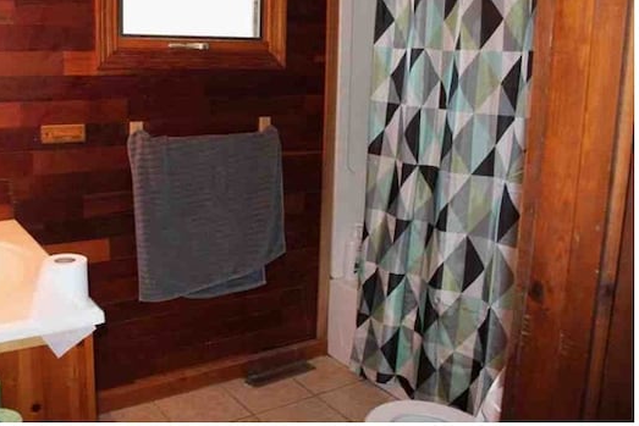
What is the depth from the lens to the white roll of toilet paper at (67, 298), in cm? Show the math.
Edges: (49, 255), (64, 354)
Actual size parallel to the image plane ≈ 22.9 cm
Apparent size = √((64 − 49)² + (354 − 255)²) = 100 px
Focal length ≈ 710 px
Distance = focal length × actual size / apparent size = 710 × 22.9 / 100 = 162.6 cm
